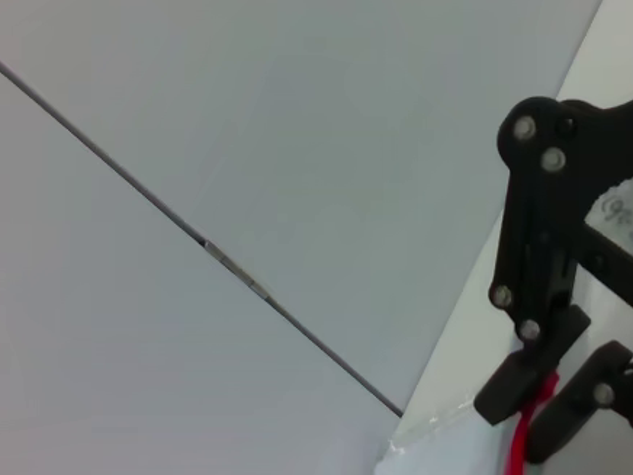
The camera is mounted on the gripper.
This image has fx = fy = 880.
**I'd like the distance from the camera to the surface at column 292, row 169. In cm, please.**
43.8 centimetres

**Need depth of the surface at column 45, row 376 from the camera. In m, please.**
0.360 metres

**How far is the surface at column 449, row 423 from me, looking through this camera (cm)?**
46.3 centimetres

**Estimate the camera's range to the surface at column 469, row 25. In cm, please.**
52.2 centimetres

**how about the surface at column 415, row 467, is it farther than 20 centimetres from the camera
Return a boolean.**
True

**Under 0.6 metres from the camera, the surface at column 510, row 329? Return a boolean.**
True

